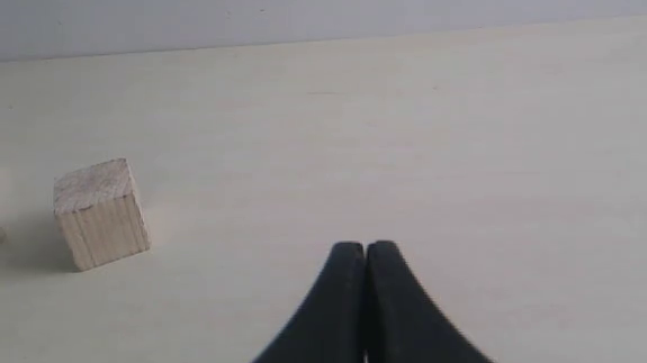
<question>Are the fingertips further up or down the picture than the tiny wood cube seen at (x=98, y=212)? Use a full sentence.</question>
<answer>The fingertips are further down in the picture.</answer>
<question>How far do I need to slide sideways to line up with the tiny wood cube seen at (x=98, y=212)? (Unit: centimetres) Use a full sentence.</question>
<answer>The lateral move that lines the hand up with the tiny wood cube seen at (x=98, y=212) is 17.0cm to the left.</answer>
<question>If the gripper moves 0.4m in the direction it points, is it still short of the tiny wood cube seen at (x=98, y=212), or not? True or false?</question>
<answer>False</answer>
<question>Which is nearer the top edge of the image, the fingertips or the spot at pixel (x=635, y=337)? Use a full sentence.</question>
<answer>The fingertips are nearer the top of the image than the spot at pixel (x=635, y=337).</answer>
